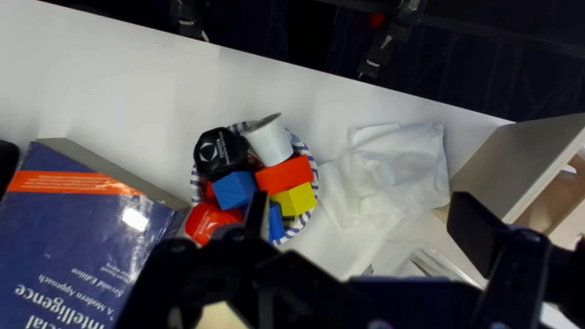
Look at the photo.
In this image, the depth of the Artificial Intelligence textbook seen at (x=68, y=228) is roughly 37.5 centimetres.
The surface at (x=520, y=188) sits 31.6 centimetres from the camera.
Of the surface at (x=534, y=15) and the plastic bin seen at (x=402, y=257), nearest the camera position is the surface at (x=534, y=15).
Looking through the camera, the surface at (x=138, y=170) is about 42.8 centimetres away.
As the crow flies, the plastic bin seen at (x=402, y=257) to the Artificial Intelligence textbook seen at (x=68, y=228) is 39.6 centimetres.
Of the surface at (x=449, y=310) and the surface at (x=35, y=305), the one farther from the camera is the surface at (x=35, y=305).
